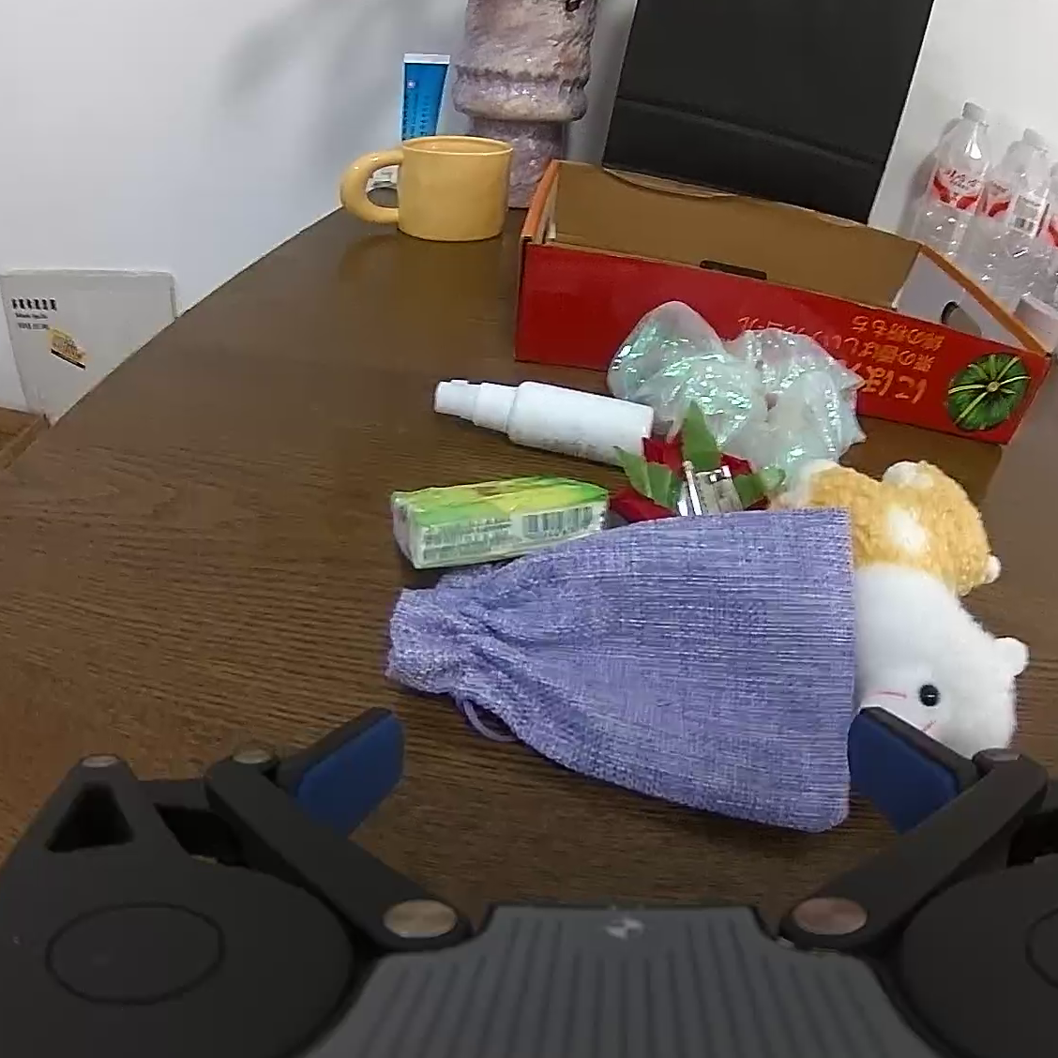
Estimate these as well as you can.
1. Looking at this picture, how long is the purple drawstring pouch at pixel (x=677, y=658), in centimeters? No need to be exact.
It comes to about 13 centimeters.
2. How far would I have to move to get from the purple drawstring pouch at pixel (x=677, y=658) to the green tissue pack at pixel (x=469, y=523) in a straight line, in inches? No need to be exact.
Around 3 inches.
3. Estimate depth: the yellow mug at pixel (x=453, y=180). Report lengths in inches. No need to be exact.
That's 19 inches.
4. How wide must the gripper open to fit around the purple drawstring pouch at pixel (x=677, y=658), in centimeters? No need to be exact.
7 centimeters, roughly.
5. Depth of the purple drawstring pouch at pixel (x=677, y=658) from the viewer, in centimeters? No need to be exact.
Somewhere near 21 centimeters.
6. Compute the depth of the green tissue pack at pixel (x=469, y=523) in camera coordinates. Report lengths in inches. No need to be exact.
The depth is 8 inches.
